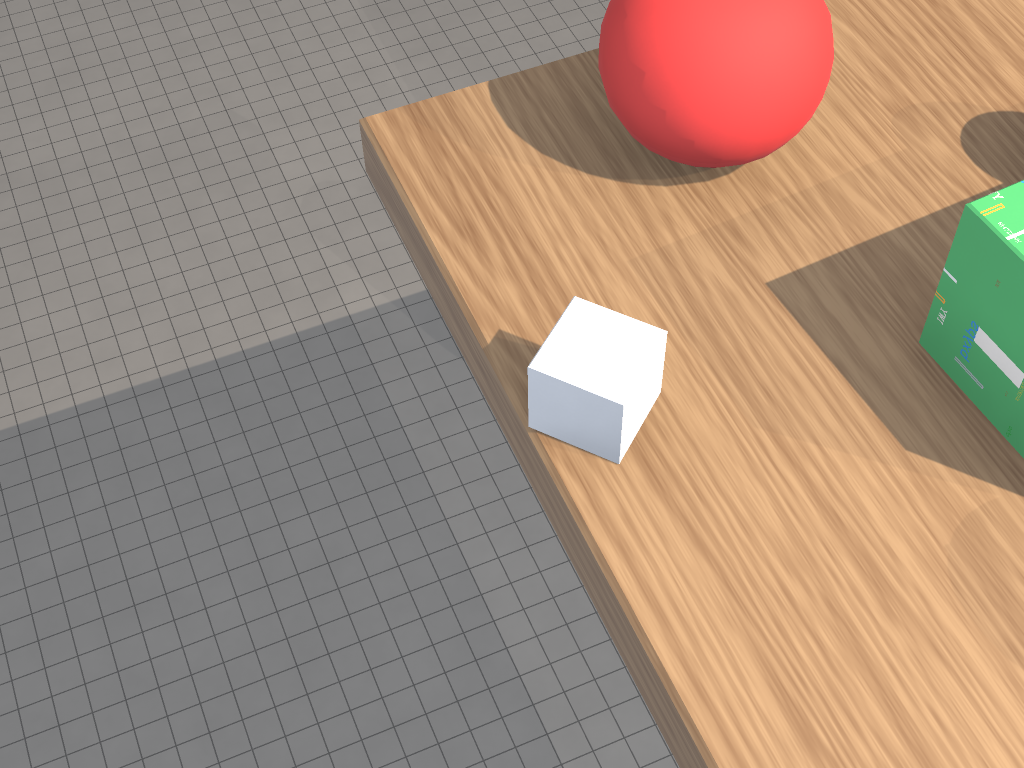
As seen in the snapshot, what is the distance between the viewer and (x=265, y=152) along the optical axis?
1806mm

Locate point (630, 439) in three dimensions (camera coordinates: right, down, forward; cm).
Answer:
(3.5, 1.7, 41.5)

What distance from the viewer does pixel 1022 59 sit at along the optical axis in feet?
1.72

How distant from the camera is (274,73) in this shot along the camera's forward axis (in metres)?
1.90

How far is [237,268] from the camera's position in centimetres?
168.3

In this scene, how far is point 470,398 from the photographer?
5.107 ft

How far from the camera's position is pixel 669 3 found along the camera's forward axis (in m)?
0.44

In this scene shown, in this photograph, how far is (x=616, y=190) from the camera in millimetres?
484

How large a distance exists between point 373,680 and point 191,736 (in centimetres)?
17.9

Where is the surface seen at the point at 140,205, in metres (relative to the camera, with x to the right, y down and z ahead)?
(-0.468, -0.225, 1.751)

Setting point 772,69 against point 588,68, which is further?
point 588,68

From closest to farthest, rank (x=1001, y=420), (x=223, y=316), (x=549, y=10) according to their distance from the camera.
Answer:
(x=1001, y=420) < (x=223, y=316) < (x=549, y=10)

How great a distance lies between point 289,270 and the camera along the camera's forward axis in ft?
5.51

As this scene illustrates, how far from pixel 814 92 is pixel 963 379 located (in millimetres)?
106

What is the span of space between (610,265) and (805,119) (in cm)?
8.1

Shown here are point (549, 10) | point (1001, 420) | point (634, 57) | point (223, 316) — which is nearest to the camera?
point (1001, 420)

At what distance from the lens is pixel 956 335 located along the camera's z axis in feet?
1.38

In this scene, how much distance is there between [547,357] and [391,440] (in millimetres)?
1134

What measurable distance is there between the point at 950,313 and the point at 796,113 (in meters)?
0.09

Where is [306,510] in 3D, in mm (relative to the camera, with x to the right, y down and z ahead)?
(-217, 134, 1470)

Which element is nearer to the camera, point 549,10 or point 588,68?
point 588,68

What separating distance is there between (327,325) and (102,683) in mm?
487
